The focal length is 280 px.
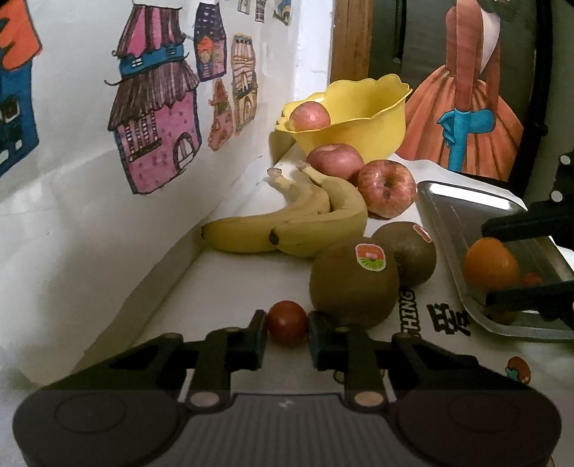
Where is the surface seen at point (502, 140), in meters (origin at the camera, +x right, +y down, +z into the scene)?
(0.777, -0.349, 0.753)

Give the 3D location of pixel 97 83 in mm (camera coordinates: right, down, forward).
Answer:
(-82, -67, 89)

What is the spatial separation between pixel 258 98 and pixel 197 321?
251mm

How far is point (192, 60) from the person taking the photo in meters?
0.150

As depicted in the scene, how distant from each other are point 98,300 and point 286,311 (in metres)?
0.097

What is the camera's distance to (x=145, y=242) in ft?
0.452

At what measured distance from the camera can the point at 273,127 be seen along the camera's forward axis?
40.2 cm

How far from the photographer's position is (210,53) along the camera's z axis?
16.6 centimetres

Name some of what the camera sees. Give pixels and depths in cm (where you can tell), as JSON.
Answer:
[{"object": "kiwi", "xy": [354, 286], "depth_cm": 14.5}, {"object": "cherry tomato", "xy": [287, 322], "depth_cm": 14.7}, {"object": "small red fruit", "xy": [531, 279]}, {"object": "yellow bowl", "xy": [375, 127], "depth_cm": 32.1}, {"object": "steel tray", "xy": [451, 214], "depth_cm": 32.1}, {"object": "white mat", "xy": [224, 290], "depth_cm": 18.7}]

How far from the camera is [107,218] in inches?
4.36

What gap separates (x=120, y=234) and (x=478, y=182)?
0.614 meters

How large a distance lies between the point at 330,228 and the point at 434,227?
0.484 ft

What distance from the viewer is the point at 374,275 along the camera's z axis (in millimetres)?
146

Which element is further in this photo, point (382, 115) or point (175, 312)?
point (382, 115)

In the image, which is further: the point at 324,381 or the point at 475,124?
the point at 475,124

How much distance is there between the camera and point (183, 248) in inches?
7.62

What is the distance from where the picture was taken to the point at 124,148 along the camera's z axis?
0.385 ft

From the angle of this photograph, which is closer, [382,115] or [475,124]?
[382,115]
